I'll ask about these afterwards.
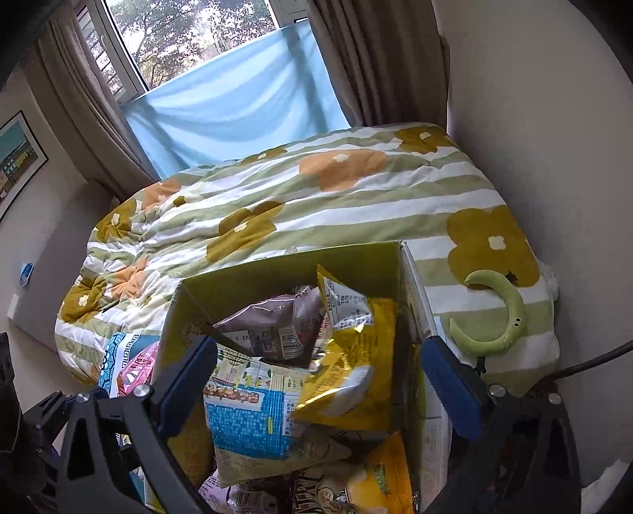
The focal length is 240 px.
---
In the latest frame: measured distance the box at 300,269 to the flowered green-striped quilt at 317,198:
54.0 cm
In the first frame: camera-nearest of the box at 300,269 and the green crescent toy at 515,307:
The box
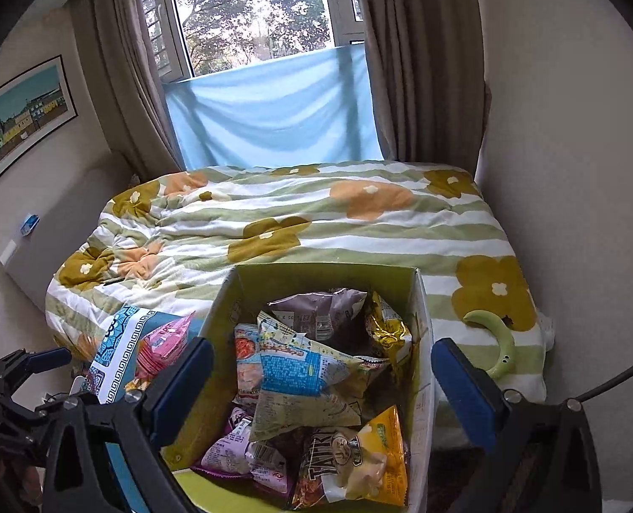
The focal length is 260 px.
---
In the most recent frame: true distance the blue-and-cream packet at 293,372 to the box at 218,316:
14.7 cm
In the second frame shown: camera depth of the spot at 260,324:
24.8 cm
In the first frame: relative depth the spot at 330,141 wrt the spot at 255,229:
22.2 cm
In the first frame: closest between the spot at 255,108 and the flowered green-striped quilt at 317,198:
The flowered green-striped quilt at 317,198
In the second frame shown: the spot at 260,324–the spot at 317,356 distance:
6.6 cm
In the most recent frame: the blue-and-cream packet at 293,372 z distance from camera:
20.5 cm
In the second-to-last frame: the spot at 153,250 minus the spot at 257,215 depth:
11.5 cm
